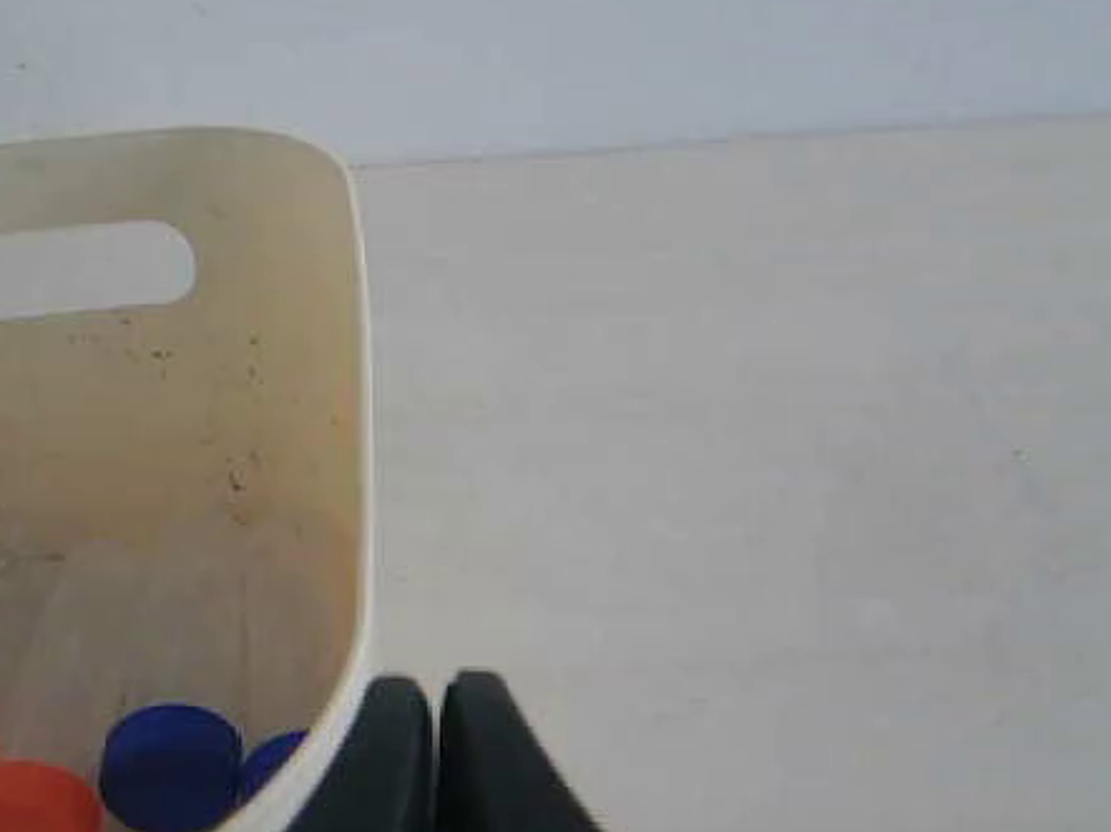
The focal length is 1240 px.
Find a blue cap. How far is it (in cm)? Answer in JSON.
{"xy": [172, 760], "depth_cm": 29.9}
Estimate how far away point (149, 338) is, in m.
0.366
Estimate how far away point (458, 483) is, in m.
0.435
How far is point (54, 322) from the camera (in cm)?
36.3
